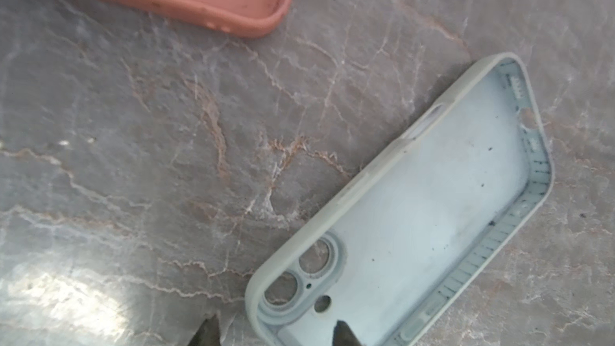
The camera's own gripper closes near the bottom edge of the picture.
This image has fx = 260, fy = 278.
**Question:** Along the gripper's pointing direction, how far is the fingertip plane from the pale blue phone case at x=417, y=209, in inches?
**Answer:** 1.5

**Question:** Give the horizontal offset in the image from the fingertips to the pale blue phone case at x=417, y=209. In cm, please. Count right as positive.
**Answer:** 6.5

